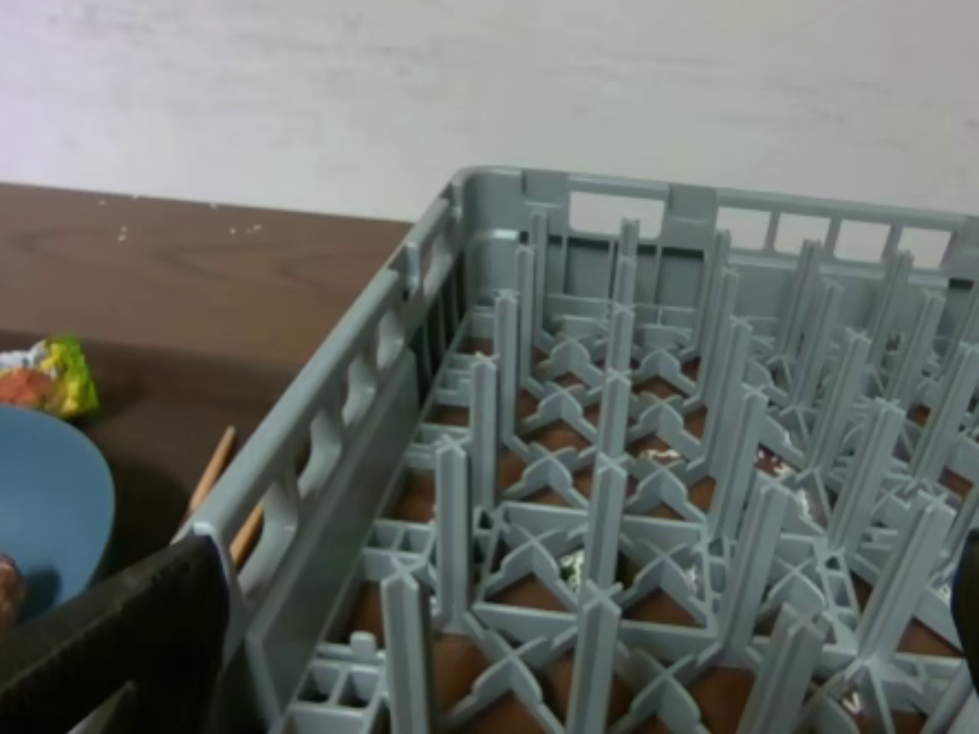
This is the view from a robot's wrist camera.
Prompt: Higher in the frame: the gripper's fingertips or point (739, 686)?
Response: the gripper's fingertips

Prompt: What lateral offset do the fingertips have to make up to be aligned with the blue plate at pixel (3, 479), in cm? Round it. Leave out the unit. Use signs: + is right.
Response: -24

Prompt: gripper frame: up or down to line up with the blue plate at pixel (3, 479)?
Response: down

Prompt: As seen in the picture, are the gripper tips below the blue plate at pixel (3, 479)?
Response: yes

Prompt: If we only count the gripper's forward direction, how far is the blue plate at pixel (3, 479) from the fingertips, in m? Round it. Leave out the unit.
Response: 0.16

